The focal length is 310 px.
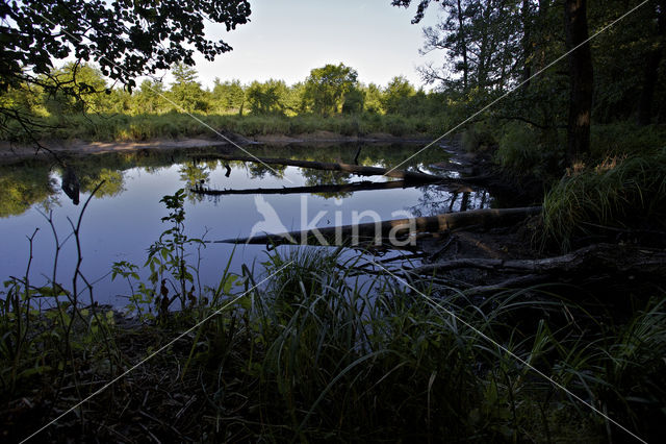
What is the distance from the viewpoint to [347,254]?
393cm

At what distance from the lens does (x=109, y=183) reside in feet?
26.5

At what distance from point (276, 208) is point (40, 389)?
5366 millimetres

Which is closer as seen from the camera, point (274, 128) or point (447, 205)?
point (447, 205)

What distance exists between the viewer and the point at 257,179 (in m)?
9.66

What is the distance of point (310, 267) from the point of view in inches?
85.9

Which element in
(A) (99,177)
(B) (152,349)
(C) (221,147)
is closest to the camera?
(B) (152,349)

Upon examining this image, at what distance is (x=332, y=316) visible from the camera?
58.0 inches

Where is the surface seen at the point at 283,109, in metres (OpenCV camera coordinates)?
(-6.41, -14.52, 39.91)

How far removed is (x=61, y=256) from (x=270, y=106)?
36683 mm

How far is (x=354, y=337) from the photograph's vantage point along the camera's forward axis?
1.48 m

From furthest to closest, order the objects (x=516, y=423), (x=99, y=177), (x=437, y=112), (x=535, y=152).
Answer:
(x=437, y=112)
(x=99, y=177)
(x=535, y=152)
(x=516, y=423)

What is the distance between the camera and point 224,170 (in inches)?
451

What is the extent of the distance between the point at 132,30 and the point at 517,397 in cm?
343

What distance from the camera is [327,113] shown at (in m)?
43.6

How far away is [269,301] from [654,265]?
9.05 feet

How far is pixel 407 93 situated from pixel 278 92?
2179cm

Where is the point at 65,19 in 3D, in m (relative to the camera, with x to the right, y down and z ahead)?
(-1.76, -1.33, 2.02)

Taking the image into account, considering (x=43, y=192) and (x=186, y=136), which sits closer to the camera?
(x=43, y=192)

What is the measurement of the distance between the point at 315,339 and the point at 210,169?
11.3m

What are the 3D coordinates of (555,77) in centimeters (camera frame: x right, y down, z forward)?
(474, -307, 656)

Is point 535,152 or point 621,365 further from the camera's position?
point 535,152

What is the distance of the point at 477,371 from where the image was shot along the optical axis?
5.91ft
